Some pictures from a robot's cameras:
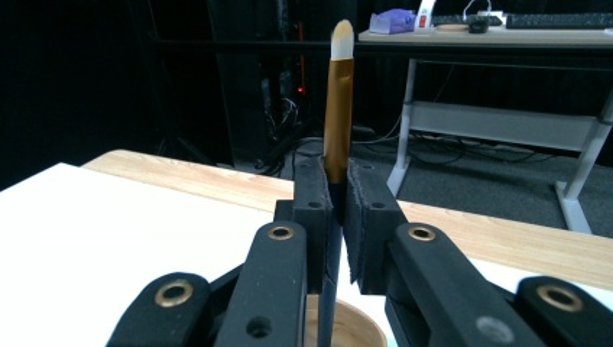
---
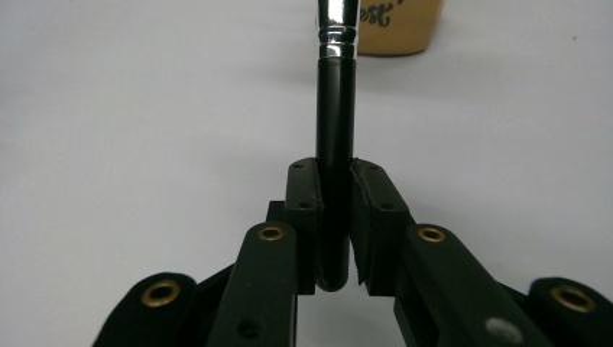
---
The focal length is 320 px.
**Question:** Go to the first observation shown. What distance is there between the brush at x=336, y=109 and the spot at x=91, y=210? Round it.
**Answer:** 44 cm.

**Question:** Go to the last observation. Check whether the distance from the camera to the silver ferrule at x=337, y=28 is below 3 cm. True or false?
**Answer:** False.

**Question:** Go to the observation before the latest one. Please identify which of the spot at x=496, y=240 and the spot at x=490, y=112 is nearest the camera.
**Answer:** The spot at x=496, y=240.

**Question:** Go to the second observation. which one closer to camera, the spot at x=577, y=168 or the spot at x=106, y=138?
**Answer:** The spot at x=577, y=168.

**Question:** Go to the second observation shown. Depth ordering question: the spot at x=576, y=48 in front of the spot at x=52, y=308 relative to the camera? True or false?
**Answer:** False.

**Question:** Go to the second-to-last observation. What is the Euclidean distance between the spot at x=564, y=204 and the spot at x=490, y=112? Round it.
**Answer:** 52 cm.

